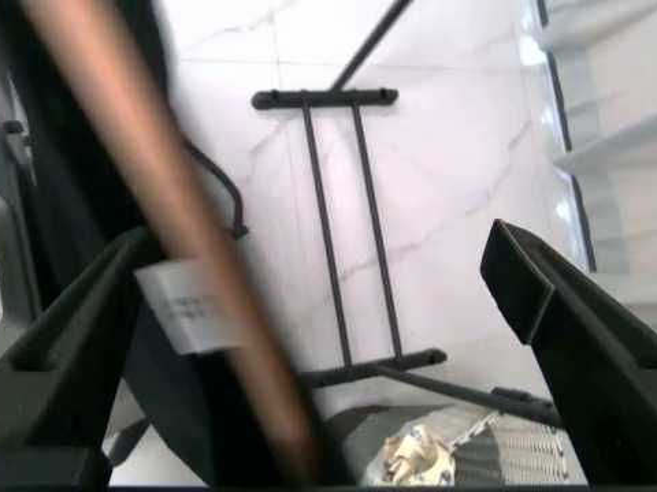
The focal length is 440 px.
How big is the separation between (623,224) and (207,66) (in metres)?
1.24

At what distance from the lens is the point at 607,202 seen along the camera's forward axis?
1381mm

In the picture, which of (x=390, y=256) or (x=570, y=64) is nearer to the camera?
(x=390, y=256)

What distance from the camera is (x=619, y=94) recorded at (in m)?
1.33

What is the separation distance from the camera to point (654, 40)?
1.24m

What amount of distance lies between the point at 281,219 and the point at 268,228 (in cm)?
4.1

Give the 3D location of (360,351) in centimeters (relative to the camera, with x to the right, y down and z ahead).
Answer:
(7.8, 27.0, 114.3)

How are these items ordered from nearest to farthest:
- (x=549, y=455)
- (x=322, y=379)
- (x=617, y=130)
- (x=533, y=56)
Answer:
(x=549, y=455), (x=322, y=379), (x=617, y=130), (x=533, y=56)

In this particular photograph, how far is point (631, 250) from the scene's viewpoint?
1335 mm

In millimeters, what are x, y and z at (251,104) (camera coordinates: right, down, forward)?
(-200, -363, 1123)

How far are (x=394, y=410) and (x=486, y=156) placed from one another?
2.660 ft

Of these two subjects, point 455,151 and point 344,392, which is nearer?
point 344,392

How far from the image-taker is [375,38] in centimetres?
91.6

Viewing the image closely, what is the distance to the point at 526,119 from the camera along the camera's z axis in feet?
4.71

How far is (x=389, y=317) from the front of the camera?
118.3 cm

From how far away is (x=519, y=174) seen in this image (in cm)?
139.8

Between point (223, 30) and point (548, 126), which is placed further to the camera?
point (548, 126)

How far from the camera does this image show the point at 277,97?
111.5 cm

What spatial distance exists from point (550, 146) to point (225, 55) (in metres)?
1.03

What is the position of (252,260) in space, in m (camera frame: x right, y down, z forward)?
(-0.188, 0.035, 1.073)

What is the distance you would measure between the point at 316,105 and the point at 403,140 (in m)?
0.27

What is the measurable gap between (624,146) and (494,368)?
2.302 ft

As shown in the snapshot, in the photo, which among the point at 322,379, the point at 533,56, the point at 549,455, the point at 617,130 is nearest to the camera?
the point at 549,455
